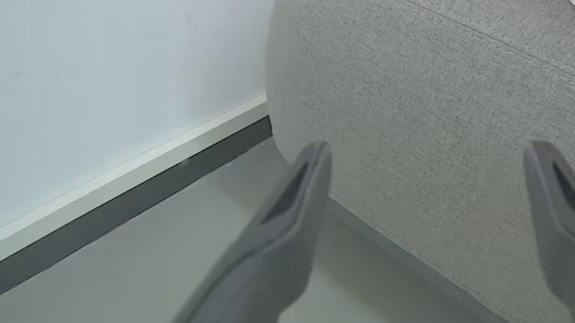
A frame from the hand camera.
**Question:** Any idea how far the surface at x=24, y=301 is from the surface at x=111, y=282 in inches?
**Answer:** 3.0 in.

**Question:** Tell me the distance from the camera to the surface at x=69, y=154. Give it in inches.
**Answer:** 21.0 in.

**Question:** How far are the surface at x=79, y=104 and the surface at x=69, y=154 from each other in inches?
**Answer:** 2.1 in.

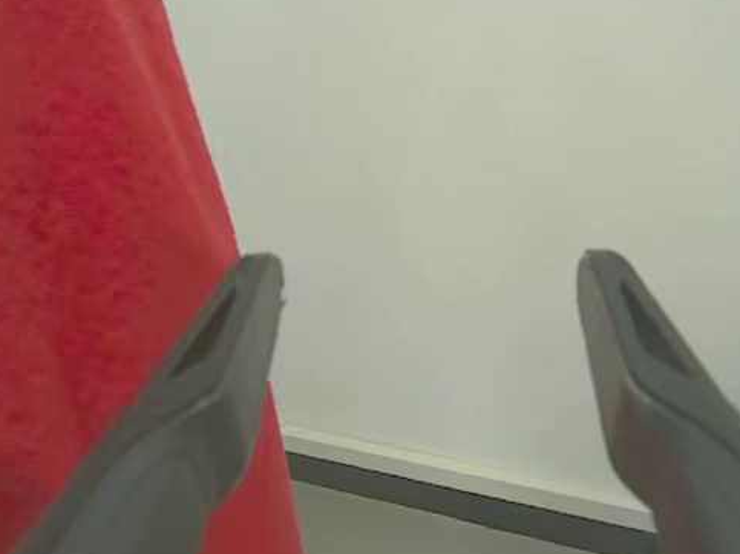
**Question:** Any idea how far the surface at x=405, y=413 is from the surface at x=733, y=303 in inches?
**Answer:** 13.1 in.

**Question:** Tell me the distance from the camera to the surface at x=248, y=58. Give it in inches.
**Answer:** 25.5 in.

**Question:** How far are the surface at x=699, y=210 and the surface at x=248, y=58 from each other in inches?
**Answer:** 15.7 in.

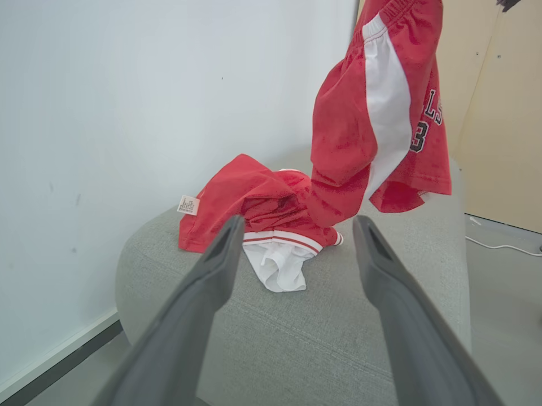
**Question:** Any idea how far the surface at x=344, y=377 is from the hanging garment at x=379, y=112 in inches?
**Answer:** 11.1 in.

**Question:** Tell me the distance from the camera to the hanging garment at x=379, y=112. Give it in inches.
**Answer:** 8.3 in.

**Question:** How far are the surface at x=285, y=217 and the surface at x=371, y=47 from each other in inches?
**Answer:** 9.6 in.

